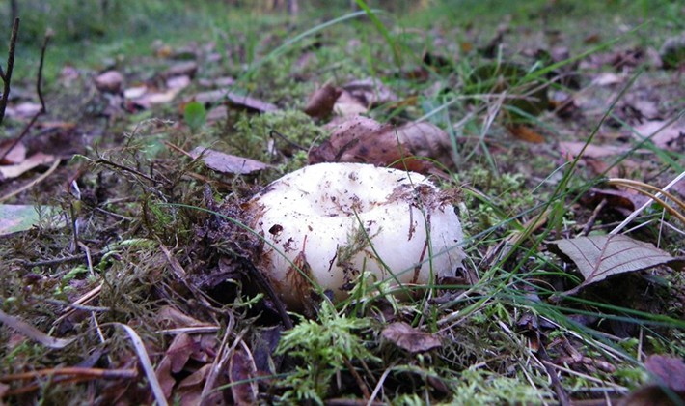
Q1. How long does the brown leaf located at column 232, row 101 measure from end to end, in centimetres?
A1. 7.2

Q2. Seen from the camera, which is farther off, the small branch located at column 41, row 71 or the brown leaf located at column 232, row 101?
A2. brown leaf

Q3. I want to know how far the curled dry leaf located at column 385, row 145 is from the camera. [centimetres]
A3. 35.4

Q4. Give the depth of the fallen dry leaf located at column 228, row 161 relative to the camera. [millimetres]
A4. 328

